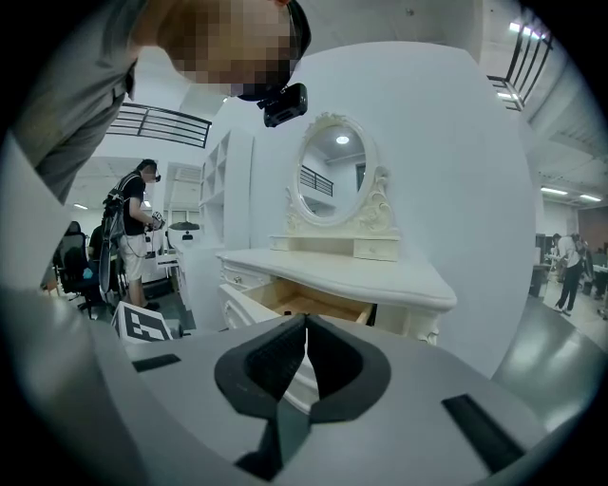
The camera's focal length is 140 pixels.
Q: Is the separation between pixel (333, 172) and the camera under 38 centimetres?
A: no
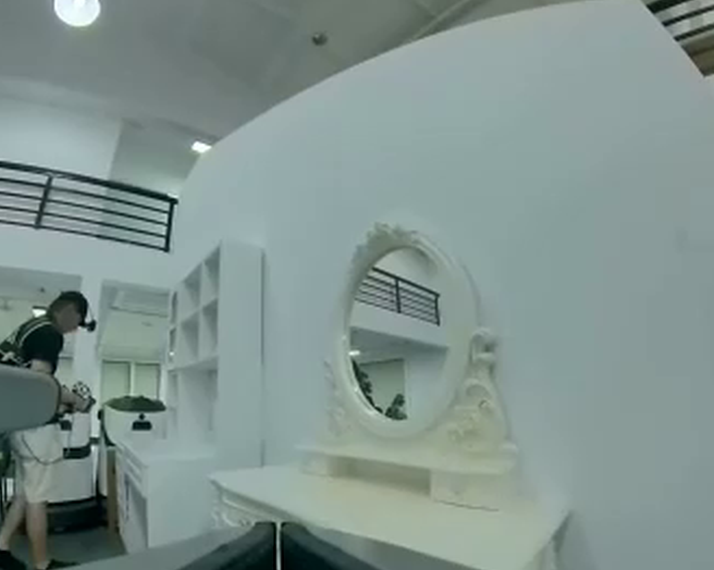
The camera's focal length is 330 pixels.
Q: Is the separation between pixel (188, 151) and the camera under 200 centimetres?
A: no
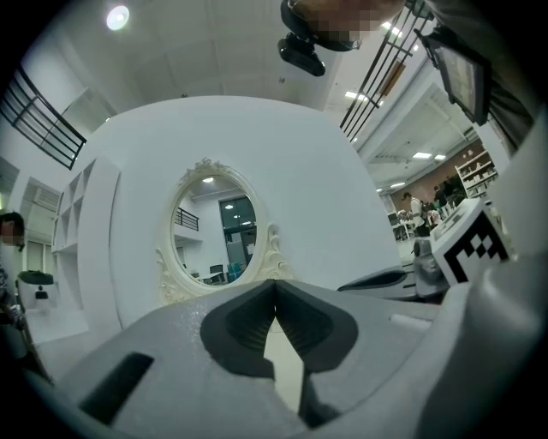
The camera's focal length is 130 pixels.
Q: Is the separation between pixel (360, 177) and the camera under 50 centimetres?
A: no
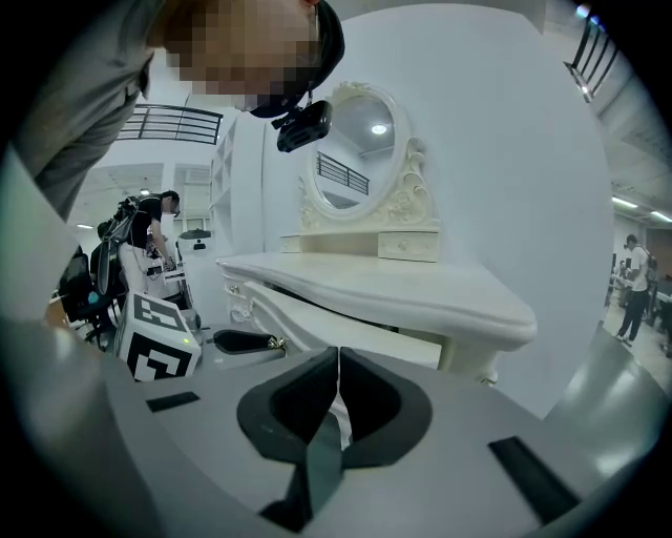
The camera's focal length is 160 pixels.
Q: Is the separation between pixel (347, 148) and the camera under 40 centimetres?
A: no
